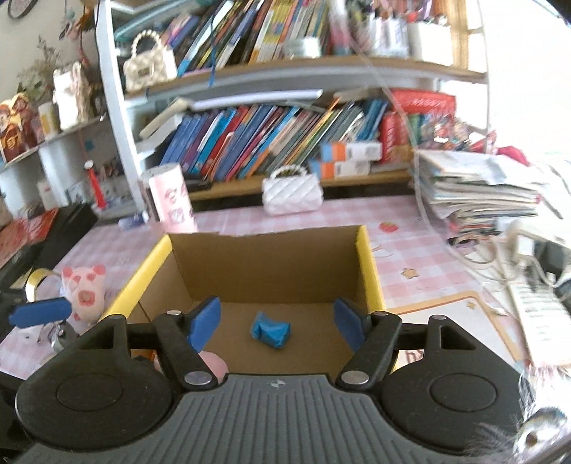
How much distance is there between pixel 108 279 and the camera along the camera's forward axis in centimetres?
44.8

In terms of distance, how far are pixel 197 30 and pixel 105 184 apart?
594 millimetres

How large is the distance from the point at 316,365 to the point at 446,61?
678 mm

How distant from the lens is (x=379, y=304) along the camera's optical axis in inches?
7.29

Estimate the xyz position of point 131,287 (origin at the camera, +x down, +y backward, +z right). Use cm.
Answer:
(5.1, -24.3, -14.9)

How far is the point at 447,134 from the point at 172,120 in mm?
705

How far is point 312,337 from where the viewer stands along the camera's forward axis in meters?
0.30

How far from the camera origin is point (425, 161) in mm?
467

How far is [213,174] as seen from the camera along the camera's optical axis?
66.9cm

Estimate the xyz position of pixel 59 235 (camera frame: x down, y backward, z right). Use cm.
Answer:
(-0.6, -55.7, -60.1)

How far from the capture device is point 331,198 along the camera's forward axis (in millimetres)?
653

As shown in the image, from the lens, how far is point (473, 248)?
38.8 cm

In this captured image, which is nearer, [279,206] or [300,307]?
[300,307]

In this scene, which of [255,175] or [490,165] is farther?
[255,175]

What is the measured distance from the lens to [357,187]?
64.2 cm

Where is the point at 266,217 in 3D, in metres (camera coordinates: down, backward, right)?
(-0.044, -0.580, -0.022)

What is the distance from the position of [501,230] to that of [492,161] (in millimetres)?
152

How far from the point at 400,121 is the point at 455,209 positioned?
0.32 metres

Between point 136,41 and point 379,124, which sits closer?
point 136,41

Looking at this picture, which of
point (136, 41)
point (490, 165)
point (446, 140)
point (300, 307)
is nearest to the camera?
point (300, 307)

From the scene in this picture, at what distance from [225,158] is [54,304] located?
57.7 cm

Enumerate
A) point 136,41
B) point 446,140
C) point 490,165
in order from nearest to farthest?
point 490,165, point 136,41, point 446,140

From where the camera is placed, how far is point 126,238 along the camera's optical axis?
585mm
